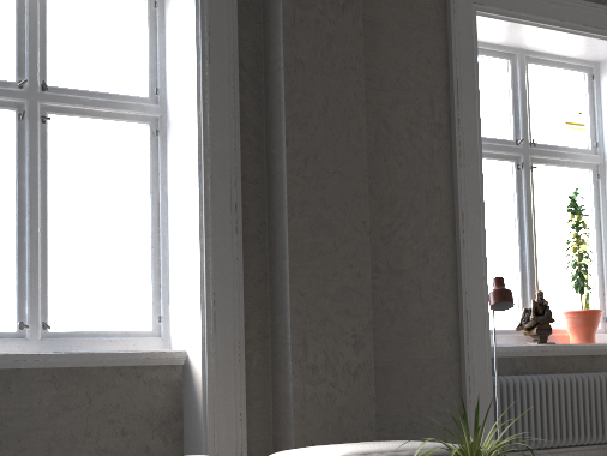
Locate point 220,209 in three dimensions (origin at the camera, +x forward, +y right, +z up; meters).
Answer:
(5.04, -0.39, 0.09)

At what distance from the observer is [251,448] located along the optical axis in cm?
498

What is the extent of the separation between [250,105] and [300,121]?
28 centimetres

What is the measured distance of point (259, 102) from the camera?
526 cm

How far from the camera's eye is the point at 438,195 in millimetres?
5752

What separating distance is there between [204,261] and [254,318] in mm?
380

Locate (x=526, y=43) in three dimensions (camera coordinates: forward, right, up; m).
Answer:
(6.60, 1.38, 1.14)

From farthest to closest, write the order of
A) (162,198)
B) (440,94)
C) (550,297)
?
(550,297) → (440,94) → (162,198)

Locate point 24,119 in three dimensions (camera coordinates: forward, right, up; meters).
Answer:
(5.05, -1.31, 0.51)

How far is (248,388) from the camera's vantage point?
5022 mm

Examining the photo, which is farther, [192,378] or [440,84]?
[440,84]

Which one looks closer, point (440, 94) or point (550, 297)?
point (440, 94)

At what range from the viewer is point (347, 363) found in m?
5.08

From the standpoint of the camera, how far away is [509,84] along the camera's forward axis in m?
6.69

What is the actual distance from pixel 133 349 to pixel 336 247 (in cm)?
110

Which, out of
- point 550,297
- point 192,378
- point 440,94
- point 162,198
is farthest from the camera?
point 550,297

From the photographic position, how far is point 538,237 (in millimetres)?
11417

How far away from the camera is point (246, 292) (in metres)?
5.08

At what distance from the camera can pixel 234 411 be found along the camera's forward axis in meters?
4.93

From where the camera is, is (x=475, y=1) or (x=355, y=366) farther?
(x=475, y=1)

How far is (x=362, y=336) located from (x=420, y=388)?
0.58m

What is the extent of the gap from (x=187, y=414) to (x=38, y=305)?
2.82 ft

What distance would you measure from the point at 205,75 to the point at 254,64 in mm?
296
